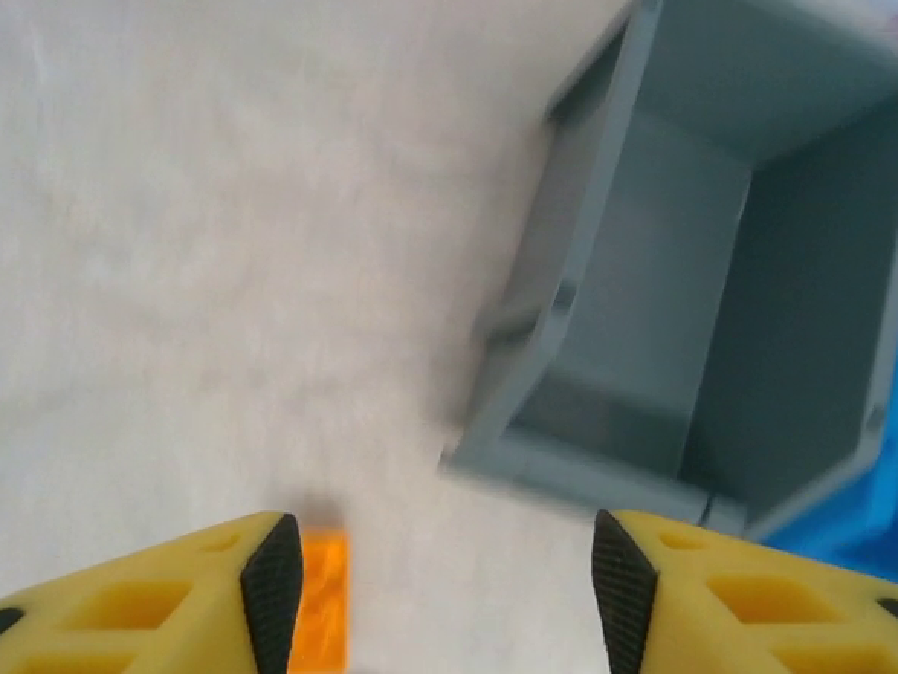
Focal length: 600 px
Prompt: Report the distance the orange brick lies ahead of the fingertips along the gripper's heading.
Options: 182 mm | 126 mm
Response: 126 mm

Prompt: Determine how far the end effector tips are from the grey bin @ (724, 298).
Options: 181 mm | 321 mm
Response: 321 mm

Prompt: In the gripper frame, where vertically is the orange brick compared with the gripper's line of pointing?
Options: up: 169 mm | down: 169 mm
Response: down: 169 mm

Prompt: Which way is the orange brick from the gripper, left or right?
Options: left | right
Response: left

